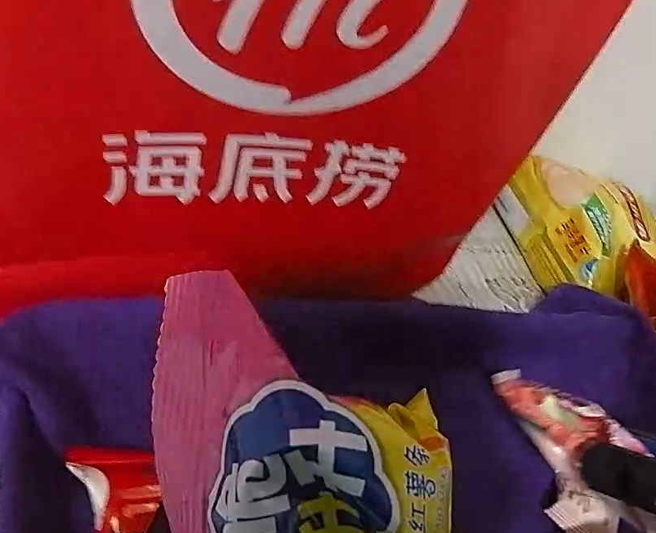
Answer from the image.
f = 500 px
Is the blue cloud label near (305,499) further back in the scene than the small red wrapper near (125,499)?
no
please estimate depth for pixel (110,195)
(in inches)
5.7 in
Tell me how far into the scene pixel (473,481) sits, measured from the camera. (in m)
0.199 m
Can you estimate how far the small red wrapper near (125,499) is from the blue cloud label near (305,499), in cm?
9.4 cm
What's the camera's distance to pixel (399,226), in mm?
196 mm
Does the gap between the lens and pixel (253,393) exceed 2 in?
yes
